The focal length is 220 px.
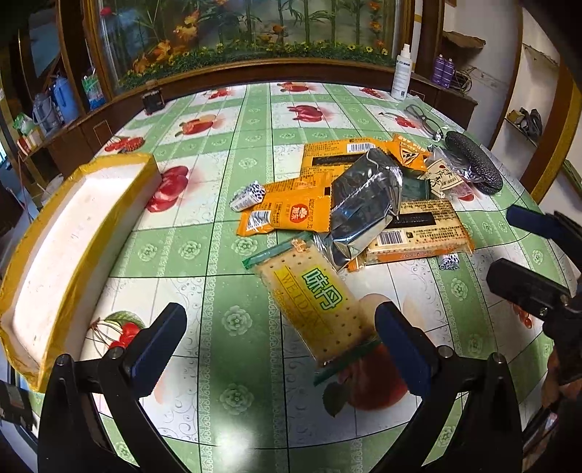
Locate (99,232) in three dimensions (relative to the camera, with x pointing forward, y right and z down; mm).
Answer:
(155, -164, -5)

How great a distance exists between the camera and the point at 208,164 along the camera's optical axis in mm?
275

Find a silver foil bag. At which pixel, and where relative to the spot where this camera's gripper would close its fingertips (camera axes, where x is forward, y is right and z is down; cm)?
(363, 207), offset (3.4, 6.6, -5.9)

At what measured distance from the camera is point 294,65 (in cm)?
93.5

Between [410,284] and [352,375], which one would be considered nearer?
[352,375]

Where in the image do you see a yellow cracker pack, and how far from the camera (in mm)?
[320,302], 143 mm

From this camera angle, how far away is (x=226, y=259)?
0.616 feet

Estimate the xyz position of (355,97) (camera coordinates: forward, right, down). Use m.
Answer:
(0.440, 0.182, -0.340)

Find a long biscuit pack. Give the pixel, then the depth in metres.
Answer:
(418,233), 0.166 metres

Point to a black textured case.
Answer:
(473, 164)

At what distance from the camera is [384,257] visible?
0.17 metres

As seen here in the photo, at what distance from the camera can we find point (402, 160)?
21.8 centimetres

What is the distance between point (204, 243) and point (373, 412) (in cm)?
19.7

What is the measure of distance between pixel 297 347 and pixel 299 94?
511mm

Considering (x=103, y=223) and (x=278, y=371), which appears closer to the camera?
(x=278, y=371)

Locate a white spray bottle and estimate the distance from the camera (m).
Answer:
(402, 73), 0.402 m

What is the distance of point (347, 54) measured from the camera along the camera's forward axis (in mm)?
919

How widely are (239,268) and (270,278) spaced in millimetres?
37

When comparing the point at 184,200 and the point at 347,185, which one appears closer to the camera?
the point at 347,185

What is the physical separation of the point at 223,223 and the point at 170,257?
6.0 centimetres

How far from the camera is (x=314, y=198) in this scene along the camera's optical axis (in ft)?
0.61

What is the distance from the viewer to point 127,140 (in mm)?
369
